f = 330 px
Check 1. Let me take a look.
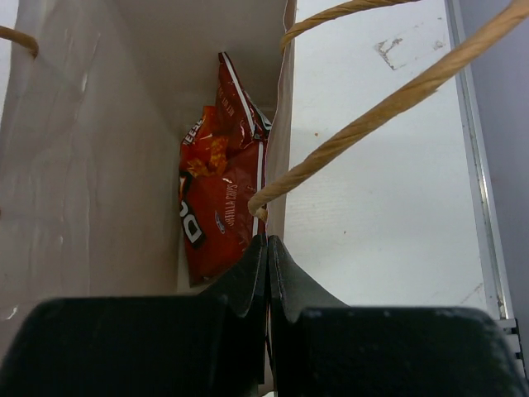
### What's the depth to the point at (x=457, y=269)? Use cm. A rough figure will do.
40 centimetres

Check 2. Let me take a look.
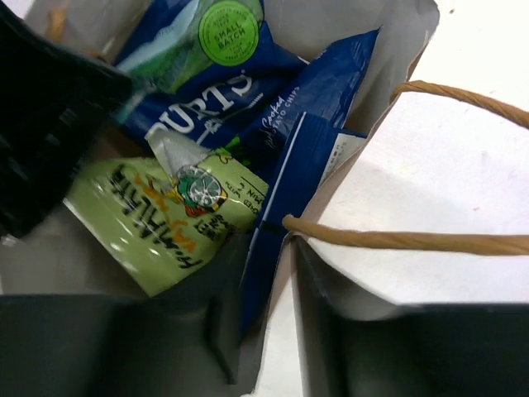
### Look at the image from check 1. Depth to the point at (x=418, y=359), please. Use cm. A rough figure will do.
3 centimetres

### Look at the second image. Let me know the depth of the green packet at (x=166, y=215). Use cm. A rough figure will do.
16 centimetres

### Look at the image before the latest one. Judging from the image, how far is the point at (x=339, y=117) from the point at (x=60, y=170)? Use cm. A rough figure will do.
33 centimetres

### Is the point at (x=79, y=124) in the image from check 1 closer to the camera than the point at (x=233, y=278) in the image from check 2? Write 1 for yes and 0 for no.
0

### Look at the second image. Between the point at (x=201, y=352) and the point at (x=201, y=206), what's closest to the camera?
the point at (x=201, y=352)

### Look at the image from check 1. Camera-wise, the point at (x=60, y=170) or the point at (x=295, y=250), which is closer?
the point at (x=60, y=170)

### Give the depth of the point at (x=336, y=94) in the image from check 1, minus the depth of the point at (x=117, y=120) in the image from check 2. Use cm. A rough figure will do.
25 centimetres

